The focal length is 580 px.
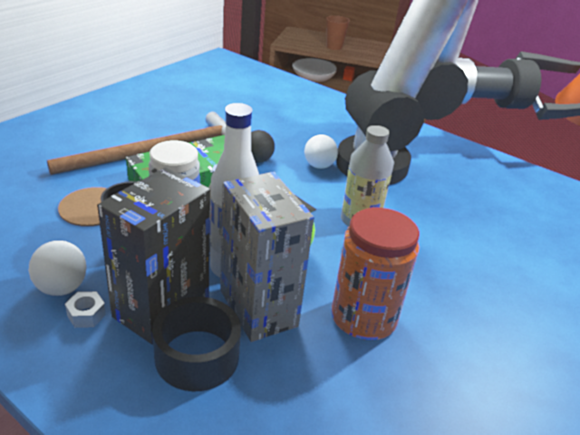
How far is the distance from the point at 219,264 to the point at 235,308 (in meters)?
0.073

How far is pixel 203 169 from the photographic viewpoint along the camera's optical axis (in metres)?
0.895

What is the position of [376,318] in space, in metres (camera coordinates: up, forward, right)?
(-0.116, 0.670, 0.099)

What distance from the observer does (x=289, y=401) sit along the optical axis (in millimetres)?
617

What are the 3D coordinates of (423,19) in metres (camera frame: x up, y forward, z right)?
(0.290, 0.859, 0.195)

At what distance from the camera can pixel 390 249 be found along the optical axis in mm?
614

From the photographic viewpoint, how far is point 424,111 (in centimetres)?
95.3

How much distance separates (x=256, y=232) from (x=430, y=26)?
1.532 ft

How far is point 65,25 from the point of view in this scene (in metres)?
1.069

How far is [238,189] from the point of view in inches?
24.99

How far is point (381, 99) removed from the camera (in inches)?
35.55

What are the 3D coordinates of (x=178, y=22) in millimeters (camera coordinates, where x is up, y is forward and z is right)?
(439, 1294, -252)

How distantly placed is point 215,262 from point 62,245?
0.622 ft

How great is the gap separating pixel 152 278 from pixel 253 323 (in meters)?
0.128

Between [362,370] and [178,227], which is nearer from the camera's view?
[178,227]

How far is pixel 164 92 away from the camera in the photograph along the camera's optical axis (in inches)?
47.29

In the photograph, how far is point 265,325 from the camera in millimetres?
672

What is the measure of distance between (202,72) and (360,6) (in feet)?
4.701

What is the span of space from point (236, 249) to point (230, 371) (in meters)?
0.133
